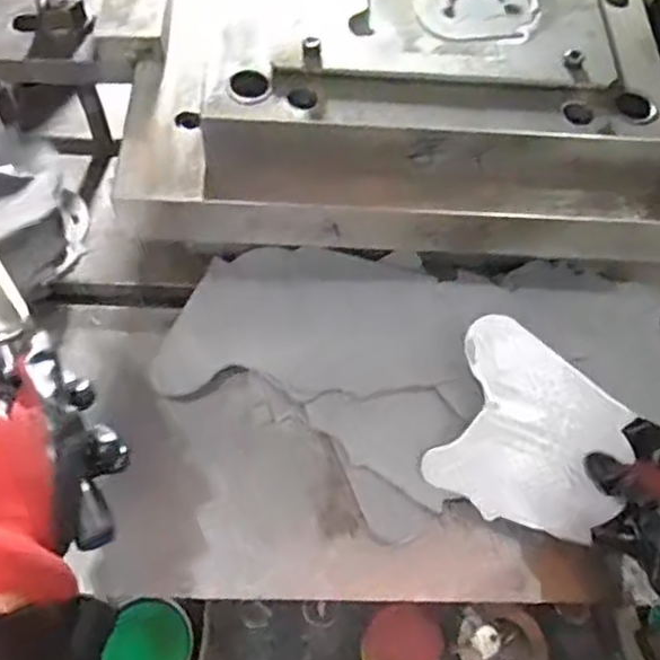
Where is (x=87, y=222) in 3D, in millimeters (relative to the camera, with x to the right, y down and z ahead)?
(-207, -91, 630)

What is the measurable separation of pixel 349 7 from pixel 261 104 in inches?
4.30

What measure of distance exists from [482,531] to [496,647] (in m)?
0.091

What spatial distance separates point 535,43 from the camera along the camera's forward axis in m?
0.520

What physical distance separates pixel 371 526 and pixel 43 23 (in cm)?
44.8

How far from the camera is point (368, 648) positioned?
583 mm

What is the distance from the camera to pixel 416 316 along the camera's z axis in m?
0.624

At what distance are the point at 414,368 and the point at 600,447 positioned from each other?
157mm

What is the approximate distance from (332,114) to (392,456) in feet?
0.821

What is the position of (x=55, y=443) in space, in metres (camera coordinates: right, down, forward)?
(-0.136, 0.056, 0.375)

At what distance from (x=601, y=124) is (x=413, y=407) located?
0.792 ft

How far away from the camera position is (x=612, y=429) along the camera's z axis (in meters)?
0.526

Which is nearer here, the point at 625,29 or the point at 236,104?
the point at 236,104

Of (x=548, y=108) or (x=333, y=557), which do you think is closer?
(x=548, y=108)

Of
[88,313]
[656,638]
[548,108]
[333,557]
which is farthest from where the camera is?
[88,313]

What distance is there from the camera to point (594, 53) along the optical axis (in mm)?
509

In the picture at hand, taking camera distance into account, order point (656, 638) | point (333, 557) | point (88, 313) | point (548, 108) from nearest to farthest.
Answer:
point (656, 638) < point (548, 108) < point (333, 557) < point (88, 313)

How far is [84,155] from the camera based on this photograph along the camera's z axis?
70.3cm

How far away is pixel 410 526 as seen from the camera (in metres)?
0.544

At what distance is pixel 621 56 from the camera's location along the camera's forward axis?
0.530 metres

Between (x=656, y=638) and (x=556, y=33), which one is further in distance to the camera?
(x=556, y=33)

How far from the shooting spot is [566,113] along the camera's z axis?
0.498 m

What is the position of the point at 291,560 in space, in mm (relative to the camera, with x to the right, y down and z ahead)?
(-27, 163, 543)
